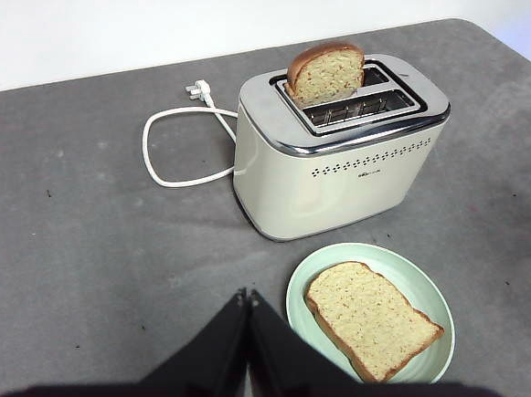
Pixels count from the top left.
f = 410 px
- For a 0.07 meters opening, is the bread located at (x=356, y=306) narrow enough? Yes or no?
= No.
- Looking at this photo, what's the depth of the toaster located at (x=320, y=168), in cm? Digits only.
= 46.1
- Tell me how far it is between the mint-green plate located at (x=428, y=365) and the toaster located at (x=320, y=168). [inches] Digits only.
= 9.8
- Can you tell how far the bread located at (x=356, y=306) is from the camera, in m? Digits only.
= 0.483
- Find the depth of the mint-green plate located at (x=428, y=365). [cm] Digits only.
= 46.1
